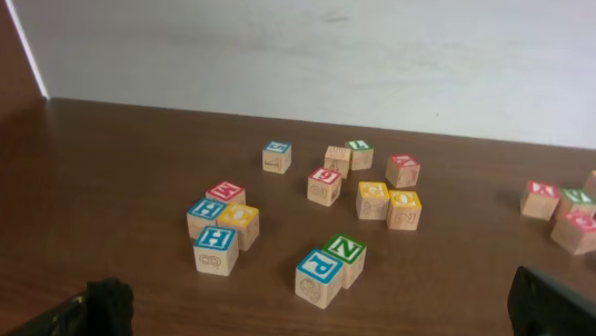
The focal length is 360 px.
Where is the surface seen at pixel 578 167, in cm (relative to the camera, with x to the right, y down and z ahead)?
(42.1, -0.1, 52.2)

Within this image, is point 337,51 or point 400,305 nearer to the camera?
point 400,305

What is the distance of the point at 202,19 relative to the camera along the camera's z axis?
0.572 metres

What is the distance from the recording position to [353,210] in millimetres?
410

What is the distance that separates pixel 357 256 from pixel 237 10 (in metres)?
0.429

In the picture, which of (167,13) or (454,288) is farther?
(167,13)

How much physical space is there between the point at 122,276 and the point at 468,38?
0.538 meters

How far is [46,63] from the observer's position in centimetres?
65.5

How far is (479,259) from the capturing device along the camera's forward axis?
1.143ft

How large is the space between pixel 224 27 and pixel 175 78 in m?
0.129

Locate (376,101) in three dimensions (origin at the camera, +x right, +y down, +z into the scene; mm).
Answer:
(129, -109, 591)

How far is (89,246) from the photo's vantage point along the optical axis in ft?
1.141

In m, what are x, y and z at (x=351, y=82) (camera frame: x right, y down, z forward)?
(0.088, -0.138, 0.582)

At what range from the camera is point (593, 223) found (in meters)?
0.354

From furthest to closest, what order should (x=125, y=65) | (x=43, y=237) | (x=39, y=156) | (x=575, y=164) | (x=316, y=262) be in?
(x=125, y=65) → (x=575, y=164) → (x=39, y=156) → (x=43, y=237) → (x=316, y=262)

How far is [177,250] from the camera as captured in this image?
0.347 meters

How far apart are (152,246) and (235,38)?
1.195 feet

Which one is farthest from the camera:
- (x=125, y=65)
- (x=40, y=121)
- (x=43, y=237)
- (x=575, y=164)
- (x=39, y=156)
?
(x=125, y=65)

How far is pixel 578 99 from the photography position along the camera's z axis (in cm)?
54.1

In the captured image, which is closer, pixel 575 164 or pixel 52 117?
pixel 575 164

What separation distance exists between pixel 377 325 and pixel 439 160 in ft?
1.022

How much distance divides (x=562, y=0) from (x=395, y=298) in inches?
18.89

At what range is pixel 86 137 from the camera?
0.545m
